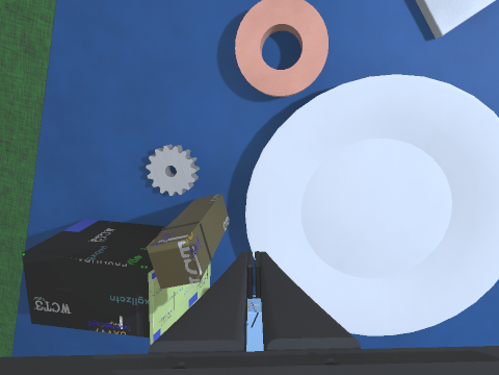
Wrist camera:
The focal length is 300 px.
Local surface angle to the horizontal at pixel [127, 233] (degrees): 90
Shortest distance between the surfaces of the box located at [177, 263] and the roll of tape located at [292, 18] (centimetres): 9.5
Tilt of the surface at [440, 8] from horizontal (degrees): 0
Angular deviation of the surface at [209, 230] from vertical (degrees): 0
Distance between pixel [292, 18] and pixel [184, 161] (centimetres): 14.1
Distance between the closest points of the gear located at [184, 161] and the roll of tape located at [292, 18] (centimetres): 7.9
